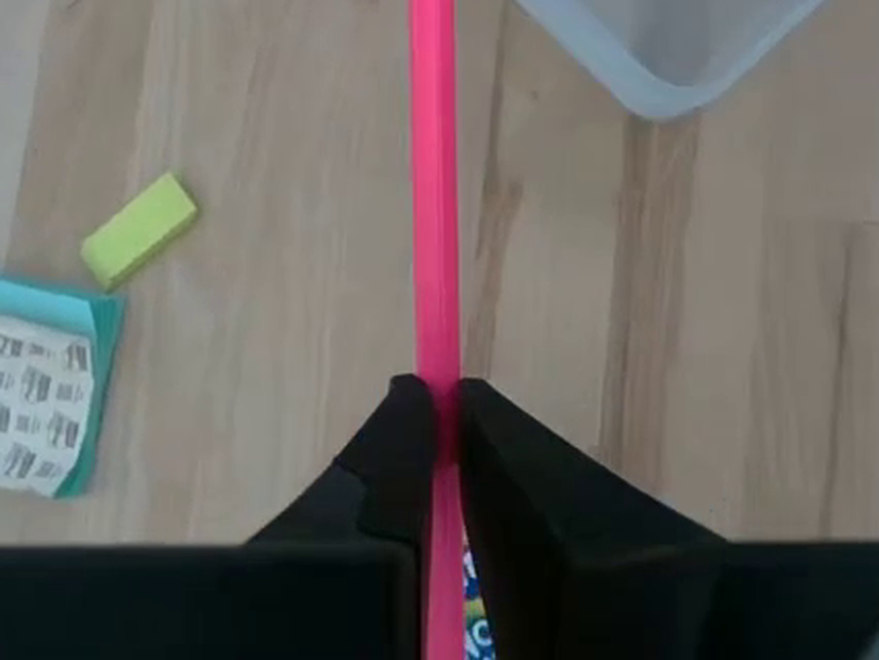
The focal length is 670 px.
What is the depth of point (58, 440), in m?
0.24
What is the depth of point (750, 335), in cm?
21.7
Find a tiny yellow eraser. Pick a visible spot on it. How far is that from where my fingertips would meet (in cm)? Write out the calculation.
Where the fingertips would meet: pixel (446, 411), depth ≈ 11.0 cm
Tiny yellow eraser: pixel (157, 215), depth ≈ 25.1 cm
Forward = object depth − fingertip depth = 25.1 − 11.0 = 14.1 cm
Right of the fingertips ≈ -9.6 cm
Down from the fingertips ≈ -4.9 cm
Total distance = √(forward² + right² + down²) = √(14.1² + (-9.6)² + (-4.9)²) = 17.7 cm
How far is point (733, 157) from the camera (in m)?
0.23
